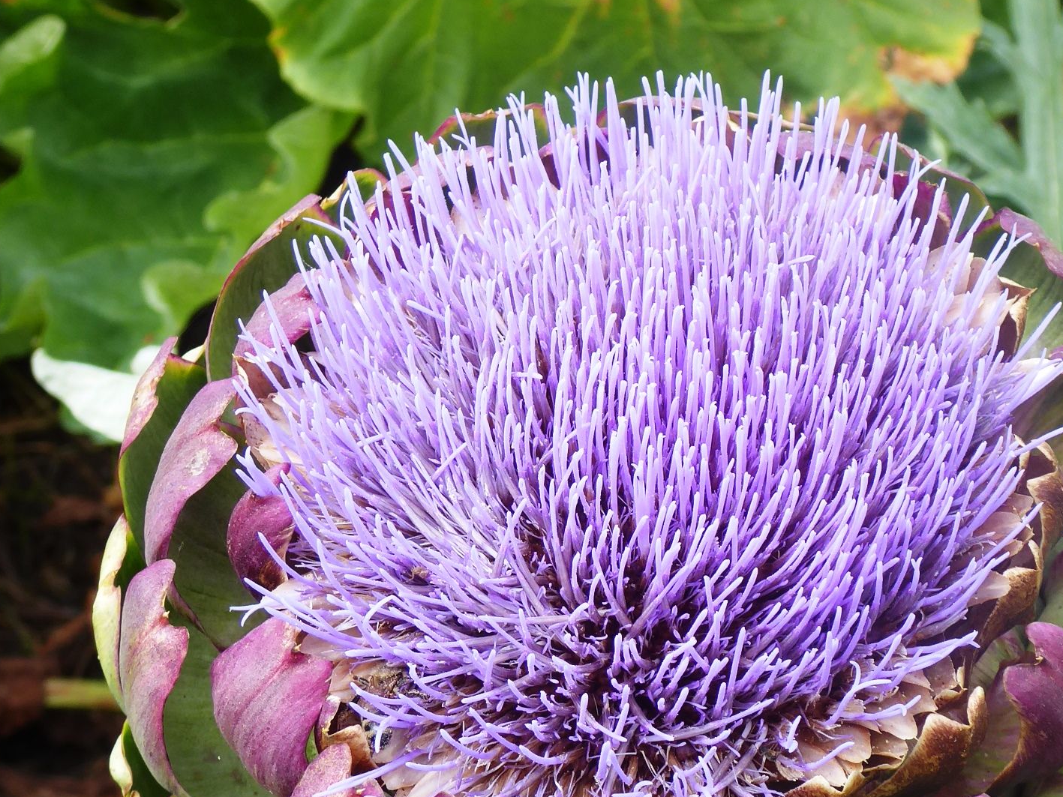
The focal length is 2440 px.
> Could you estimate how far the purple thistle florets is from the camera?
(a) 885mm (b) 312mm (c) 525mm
(b) 312mm
